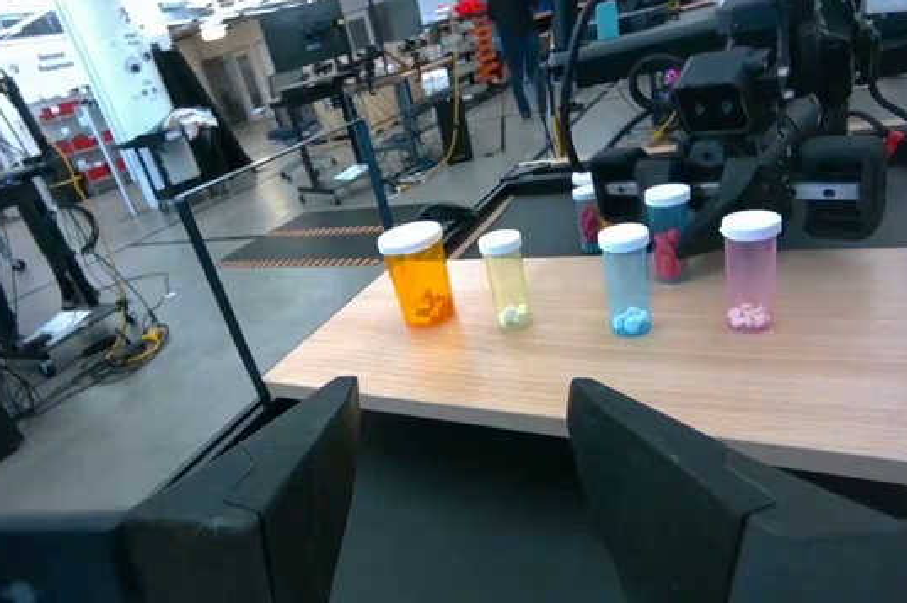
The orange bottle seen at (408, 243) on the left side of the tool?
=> Yes
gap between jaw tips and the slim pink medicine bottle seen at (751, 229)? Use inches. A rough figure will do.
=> 9 inches
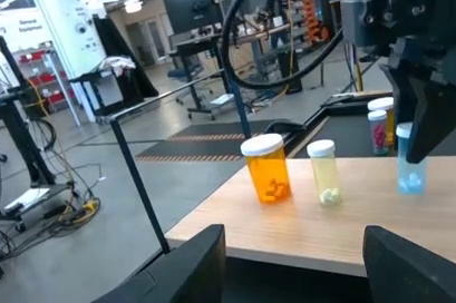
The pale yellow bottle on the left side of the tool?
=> No
